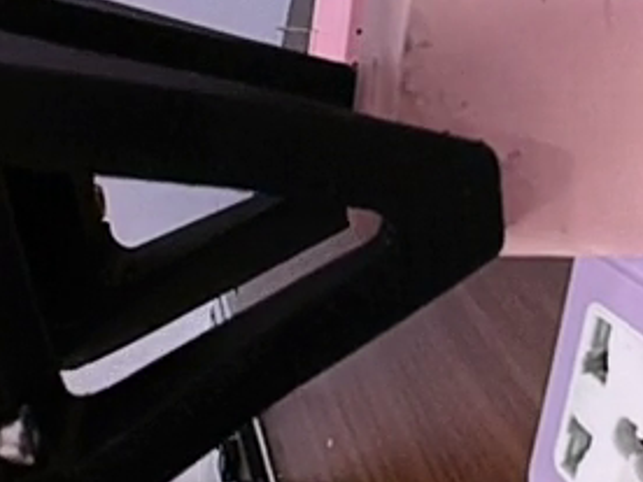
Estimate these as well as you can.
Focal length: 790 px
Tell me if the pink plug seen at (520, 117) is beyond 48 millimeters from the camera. yes
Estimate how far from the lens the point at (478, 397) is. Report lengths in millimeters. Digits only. 231
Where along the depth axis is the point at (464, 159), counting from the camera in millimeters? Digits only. 93
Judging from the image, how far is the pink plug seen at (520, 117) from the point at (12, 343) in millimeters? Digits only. 68
